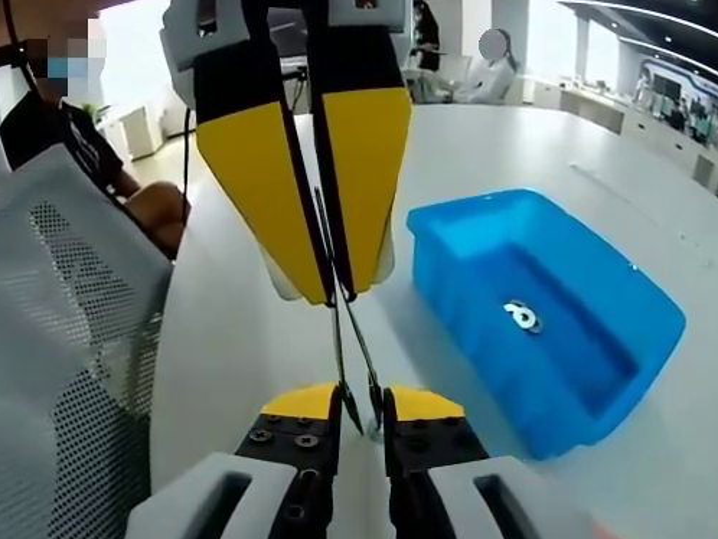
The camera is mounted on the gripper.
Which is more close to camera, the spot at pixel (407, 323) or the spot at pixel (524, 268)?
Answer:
The spot at pixel (407, 323).
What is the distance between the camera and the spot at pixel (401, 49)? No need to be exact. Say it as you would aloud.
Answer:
Seven centimetres.
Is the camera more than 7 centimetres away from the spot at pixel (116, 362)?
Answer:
Yes.
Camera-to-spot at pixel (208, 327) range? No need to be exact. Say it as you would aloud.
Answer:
Nineteen centimetres.
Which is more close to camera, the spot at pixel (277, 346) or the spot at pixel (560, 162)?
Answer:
The spot at pixel (277, 346).
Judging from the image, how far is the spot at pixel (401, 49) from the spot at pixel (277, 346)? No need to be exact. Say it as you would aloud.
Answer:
Seventeen centimetres.
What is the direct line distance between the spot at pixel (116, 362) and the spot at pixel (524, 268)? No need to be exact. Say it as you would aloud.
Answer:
Thirty-two centimetres.
